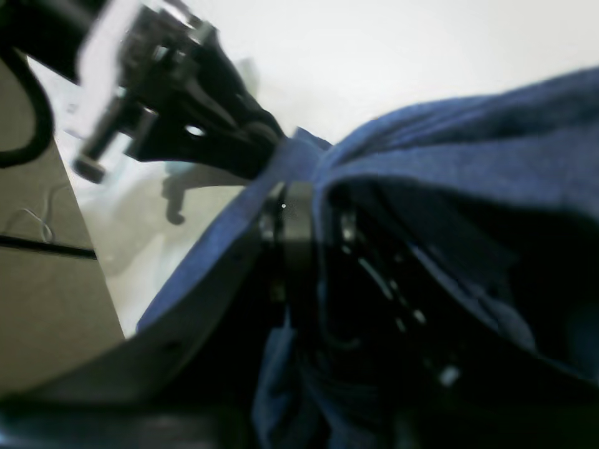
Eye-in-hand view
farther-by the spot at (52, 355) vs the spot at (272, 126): 948 millimetres.
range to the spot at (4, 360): 1213 millimetres.
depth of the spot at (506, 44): 187 millimetres.
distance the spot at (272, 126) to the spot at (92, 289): 1169 millimetres.
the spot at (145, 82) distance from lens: 170 millimetres.
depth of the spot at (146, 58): 167 millimetres.
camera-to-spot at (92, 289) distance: 1156 millimetres.
